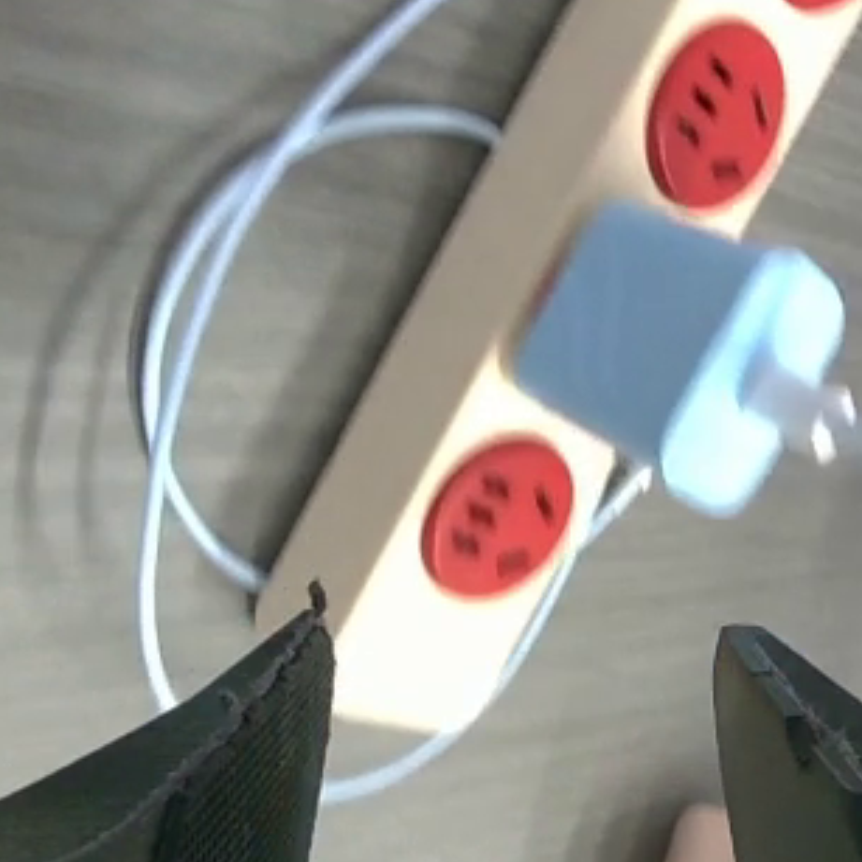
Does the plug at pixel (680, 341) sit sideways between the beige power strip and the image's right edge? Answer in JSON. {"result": "yes"}
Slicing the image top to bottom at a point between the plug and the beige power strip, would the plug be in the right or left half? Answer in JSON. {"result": "right"}
